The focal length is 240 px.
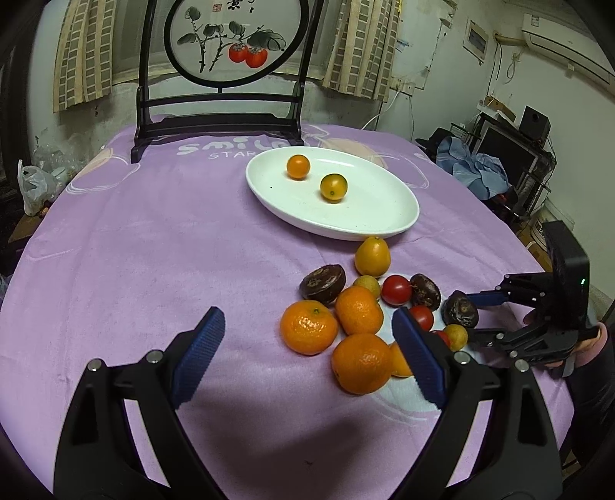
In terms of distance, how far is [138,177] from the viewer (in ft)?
0.966

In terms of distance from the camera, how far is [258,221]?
0.900ft

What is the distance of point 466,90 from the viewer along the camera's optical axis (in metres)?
1.086

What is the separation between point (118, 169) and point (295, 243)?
1.135 feet

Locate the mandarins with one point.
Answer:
(308,327)

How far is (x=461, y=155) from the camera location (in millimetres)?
1061

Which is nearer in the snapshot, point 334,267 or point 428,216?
point 334,267

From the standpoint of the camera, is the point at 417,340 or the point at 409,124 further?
the point at 409,124

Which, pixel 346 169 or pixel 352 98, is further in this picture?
pixel 352 98

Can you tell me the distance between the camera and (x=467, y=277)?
0.268m

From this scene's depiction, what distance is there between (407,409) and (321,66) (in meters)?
1.240

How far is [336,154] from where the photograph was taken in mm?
420

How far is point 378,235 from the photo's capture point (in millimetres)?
241

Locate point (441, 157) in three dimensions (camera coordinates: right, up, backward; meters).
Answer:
(0.714, 0.464, -1.053)

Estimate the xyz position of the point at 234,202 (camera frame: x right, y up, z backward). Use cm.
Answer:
(-9.5, 5.5, -29.4)

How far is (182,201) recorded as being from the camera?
0.895 feet

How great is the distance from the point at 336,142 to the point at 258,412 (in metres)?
0.537

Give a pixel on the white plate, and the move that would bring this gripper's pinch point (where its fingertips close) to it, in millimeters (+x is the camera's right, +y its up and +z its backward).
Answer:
(384, 220), offset (108, 68, -188)

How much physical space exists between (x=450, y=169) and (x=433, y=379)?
1251 mm
